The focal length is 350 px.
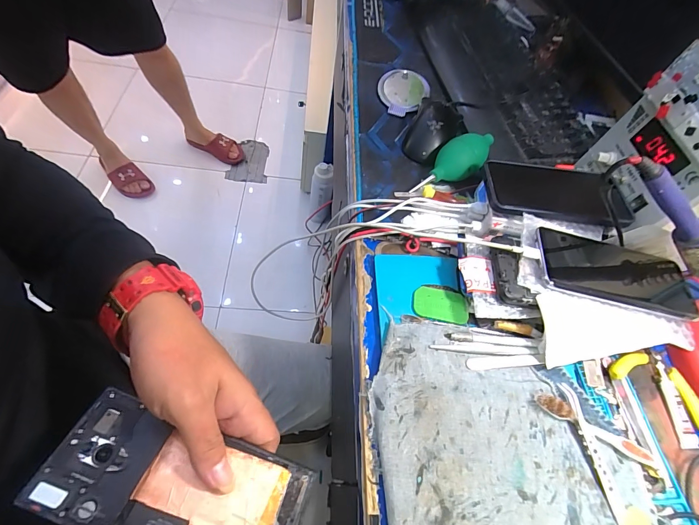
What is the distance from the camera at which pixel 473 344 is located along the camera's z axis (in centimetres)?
34.2

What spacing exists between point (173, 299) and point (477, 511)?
28.4cm

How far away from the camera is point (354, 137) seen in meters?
0.50

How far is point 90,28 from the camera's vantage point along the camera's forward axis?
3.175 ft

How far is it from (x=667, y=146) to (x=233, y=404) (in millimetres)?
488

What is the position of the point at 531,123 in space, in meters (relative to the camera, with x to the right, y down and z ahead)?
(0.269, -0.205, 0.516)

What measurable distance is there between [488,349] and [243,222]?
143.4 cm

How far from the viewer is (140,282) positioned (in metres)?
0.26

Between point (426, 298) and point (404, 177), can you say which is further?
point (404, 177)

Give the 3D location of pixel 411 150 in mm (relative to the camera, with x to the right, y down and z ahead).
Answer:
(87, -156, 487)

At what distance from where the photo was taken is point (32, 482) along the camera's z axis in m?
0.21

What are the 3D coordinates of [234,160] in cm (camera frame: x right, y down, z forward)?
(-50.8, -44.7, 153.7)

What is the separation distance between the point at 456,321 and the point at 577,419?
132 millimetres

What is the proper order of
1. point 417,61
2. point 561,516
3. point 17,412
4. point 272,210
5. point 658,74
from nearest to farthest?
point 17,412
point 561,516
point 658,74
point 417,61
point 272,210

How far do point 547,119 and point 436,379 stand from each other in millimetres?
438

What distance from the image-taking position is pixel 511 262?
0.34m

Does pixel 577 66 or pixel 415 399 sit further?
pixel 577 66

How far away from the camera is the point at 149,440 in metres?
0.24

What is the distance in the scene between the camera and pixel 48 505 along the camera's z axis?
8.14 inches

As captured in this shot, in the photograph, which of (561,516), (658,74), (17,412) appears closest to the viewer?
(17,412)

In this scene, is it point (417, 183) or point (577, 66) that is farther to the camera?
point (577, 66)

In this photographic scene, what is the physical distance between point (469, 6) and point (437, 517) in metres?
0.86

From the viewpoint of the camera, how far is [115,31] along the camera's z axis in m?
0.96
